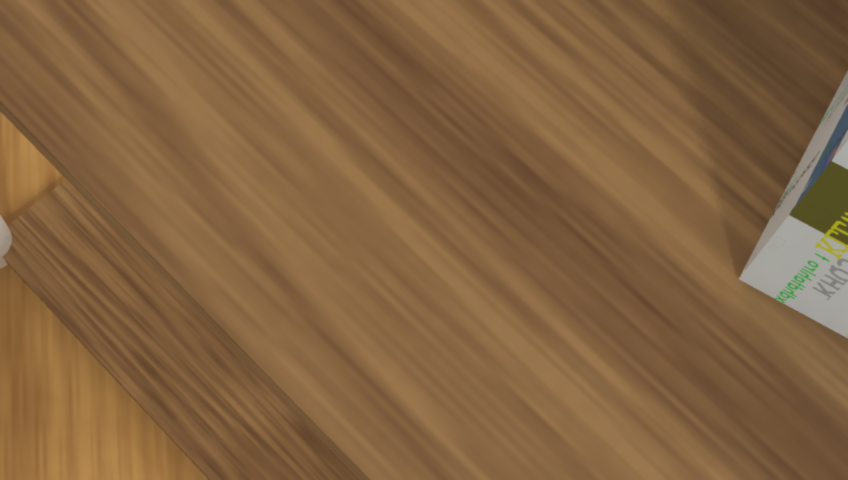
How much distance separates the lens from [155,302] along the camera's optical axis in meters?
0.489

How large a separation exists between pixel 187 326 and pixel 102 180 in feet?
0.920

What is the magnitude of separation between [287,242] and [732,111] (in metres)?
0.084

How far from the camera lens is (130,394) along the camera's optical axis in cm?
47.6

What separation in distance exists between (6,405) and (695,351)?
347mm

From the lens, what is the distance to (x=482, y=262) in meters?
0.209

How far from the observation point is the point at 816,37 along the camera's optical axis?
0.231 m

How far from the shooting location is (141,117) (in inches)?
8.53

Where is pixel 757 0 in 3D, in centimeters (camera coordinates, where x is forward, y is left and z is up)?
(23.3, -6.3, 4.5)

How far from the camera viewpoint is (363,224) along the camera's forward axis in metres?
0.211

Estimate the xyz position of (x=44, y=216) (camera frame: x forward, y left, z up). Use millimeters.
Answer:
(501, 154, 10)

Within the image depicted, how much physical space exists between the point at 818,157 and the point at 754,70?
4.2cm

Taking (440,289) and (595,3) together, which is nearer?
(440,289)

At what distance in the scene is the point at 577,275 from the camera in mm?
209

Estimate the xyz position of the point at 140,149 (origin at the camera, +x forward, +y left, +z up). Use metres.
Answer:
(0.214, 0.049, 0.016)

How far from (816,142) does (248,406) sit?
309 millimetres

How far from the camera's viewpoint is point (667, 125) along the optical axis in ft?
0.727

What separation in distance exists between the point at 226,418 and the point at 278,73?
27.4cm

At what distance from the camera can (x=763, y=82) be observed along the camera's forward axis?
0.742 feet

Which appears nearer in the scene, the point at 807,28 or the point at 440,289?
the point at 440,289

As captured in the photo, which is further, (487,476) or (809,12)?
(809,12)
